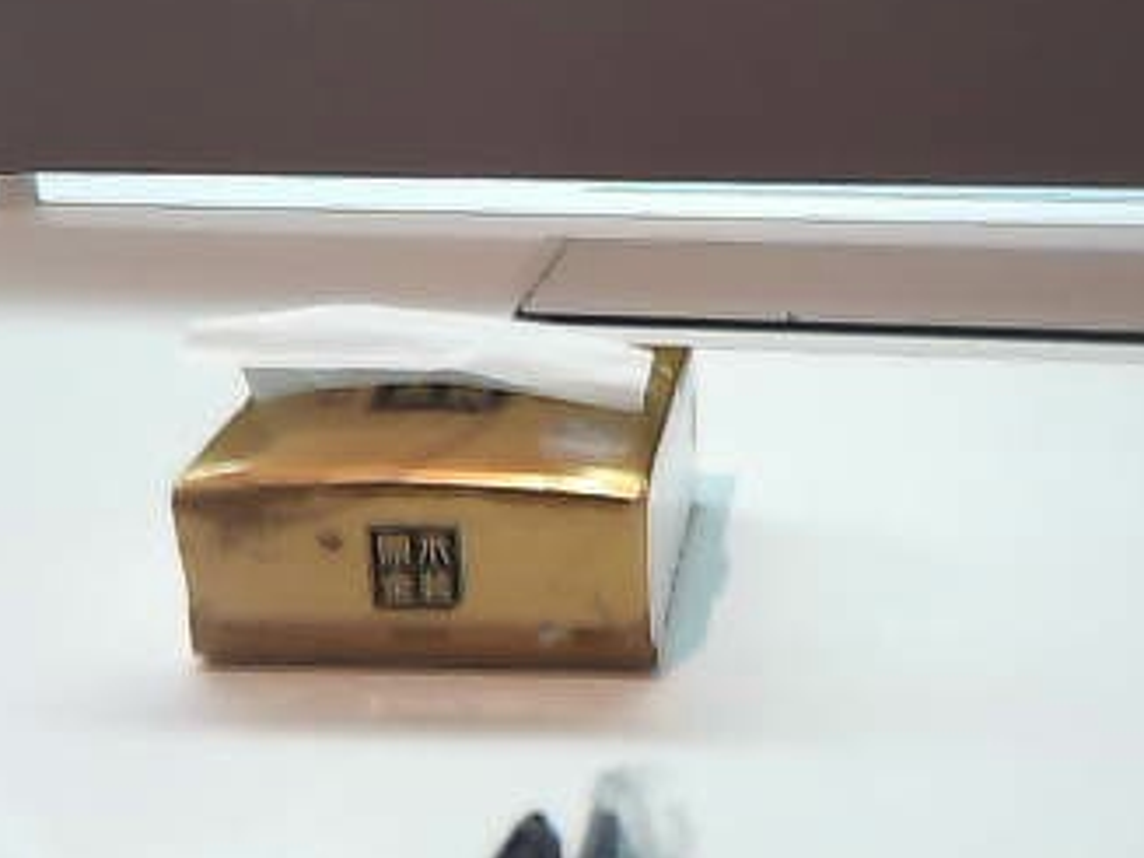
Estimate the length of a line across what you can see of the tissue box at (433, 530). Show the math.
True size ≈ 7.9 cm
Endpoints: (433, 383), (433, 663)
Size in the image = 663 − 383 = 280 px
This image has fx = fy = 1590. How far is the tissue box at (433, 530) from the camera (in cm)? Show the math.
Distance from the camera = focal length × true size / size in the image = 1590 × 7.9 / 280 = 44.9 cm
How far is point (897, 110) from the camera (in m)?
0.744
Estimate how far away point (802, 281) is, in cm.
71.9
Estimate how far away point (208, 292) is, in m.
0.733
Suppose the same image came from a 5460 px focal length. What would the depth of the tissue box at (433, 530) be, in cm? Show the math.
Distance from the camera = focal length × true size / size in the image = 5460 × 7.9 / 280 = 154.1 cm
